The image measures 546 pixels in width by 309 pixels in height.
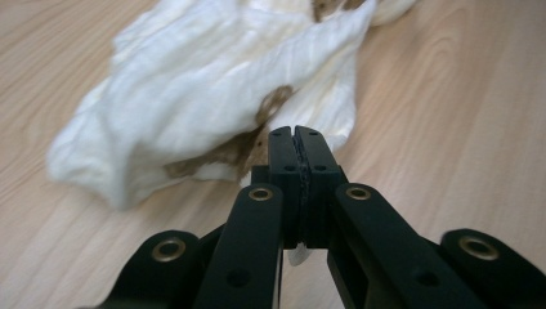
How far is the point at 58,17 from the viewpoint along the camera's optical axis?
0.565 feet

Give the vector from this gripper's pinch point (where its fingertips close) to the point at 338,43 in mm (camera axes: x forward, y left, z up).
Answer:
(31, -23, 59)

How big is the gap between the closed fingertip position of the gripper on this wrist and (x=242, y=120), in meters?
0.027

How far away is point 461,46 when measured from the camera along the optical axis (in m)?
0.195

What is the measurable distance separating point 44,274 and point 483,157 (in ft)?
0.756

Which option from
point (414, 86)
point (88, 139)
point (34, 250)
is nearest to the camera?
point (88, 139)

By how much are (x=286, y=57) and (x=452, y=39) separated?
0.470ft

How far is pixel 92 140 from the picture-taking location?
92 millimetres

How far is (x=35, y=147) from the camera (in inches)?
5.50

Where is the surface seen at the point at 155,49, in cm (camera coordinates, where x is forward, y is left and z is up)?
(10.1, 4.3, 3.8)

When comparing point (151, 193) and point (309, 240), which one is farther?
point (151, 193)

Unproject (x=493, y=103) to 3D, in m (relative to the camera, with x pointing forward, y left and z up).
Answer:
(0.178, -0.142, 0.033)

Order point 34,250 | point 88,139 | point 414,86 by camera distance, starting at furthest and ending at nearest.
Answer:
point 414,86, point 34,250, point 88,139

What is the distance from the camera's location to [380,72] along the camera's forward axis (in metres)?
0.179

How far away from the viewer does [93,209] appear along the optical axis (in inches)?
5.16

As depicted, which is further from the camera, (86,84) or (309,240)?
(86,84)

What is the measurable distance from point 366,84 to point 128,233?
0.510 feet

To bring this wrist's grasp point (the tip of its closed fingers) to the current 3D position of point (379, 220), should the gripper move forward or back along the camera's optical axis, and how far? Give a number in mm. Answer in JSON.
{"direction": "back", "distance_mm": 48}

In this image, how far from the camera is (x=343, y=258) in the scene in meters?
0.073

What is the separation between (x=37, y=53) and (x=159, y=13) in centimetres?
8.4

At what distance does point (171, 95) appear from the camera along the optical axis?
9.9 cm

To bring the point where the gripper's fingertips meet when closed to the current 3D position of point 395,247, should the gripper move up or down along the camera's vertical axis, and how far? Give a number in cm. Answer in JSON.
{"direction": "down", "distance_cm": 1.7}

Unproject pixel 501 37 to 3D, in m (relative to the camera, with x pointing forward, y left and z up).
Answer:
(0.203, -0.167, 0.085)

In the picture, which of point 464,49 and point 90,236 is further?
point 464,49

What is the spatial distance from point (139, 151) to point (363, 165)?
111 millimetres

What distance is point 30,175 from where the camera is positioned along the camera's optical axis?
5.28 inches
